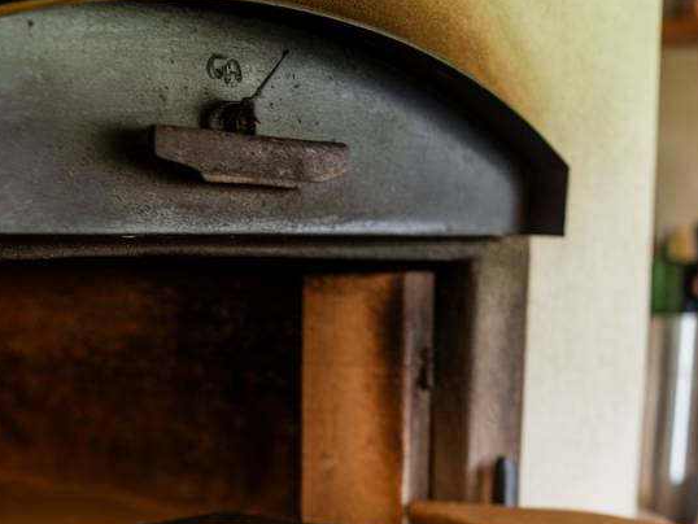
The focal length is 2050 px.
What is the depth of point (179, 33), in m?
1.06
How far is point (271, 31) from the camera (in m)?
1.11
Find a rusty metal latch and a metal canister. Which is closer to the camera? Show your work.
Rusty metal latch: at (251, 156), depth ≈ 108.1 cm
Metal canister: at (677, 418), depth ≈ 205.9 cm
Comparison: 108.1 < 205.9
Closer: rusty metal latch
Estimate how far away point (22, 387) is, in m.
1.72
